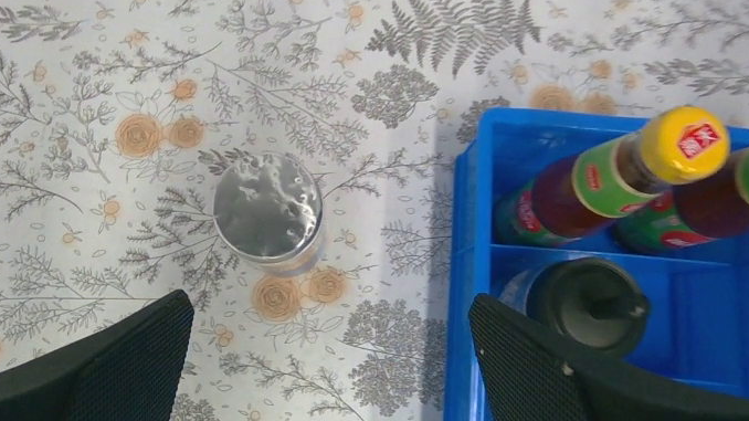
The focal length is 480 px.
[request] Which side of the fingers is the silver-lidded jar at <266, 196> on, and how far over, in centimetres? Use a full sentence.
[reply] The left/right gap between the gripper fingers and the silver-lidded jar at <266, 196> measures 3.5 cm to the left.
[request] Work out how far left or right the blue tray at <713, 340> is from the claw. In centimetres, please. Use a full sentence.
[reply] With respect to the gripper tips, the lateral displacement of the blue tray at <713, 340> is 27.1 cm to the right.
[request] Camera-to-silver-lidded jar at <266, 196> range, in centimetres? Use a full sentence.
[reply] The scene depth at the silver-lidded jar at <266, 196> is 24.3 cm.
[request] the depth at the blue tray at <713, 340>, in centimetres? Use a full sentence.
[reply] Seen from the camera, the blue tray at <713, 340> lies at a depth of 33.8 cm.
